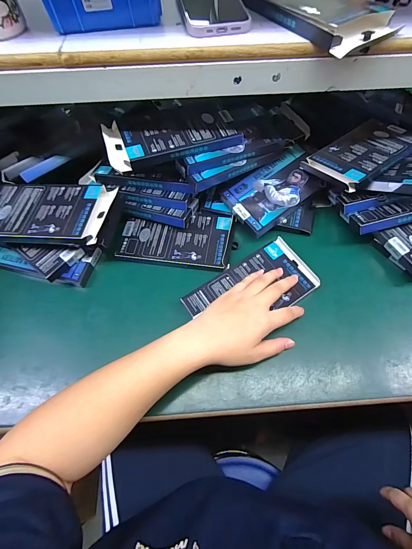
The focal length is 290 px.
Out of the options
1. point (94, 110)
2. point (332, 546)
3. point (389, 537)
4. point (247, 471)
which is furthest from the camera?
point (247, 471)

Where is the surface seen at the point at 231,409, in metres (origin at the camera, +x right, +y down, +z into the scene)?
(0.032, 0.161, 0.360)

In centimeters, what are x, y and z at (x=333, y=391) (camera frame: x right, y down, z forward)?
(15.6, 14.2, 35.7)

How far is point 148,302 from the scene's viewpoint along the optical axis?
424mm

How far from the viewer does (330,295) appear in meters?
0.414

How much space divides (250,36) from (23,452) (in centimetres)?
48.8

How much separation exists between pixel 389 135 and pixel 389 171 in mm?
71

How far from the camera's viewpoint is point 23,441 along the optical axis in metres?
0.302

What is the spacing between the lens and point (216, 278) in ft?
1.375

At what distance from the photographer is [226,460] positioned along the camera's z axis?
0.620 metres

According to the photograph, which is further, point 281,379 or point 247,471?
point 247,471

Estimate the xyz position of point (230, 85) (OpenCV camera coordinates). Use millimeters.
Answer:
(29, -231, 336)

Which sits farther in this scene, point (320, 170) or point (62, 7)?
point (320, 170)

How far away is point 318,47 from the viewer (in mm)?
302

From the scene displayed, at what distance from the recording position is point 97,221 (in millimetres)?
409

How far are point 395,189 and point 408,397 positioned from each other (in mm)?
272

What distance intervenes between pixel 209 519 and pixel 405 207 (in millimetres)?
445

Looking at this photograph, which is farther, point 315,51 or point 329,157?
point 329,157

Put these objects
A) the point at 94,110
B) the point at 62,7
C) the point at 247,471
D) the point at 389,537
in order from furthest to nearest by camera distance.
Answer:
the point at 247,471 > the point at 94,110 > the point at 389,537 > the point at 62,7

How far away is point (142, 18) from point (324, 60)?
0.712 feet

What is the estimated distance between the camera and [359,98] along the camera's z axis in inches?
19.32

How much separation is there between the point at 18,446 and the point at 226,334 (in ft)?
0.744

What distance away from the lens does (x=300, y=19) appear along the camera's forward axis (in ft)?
0.979
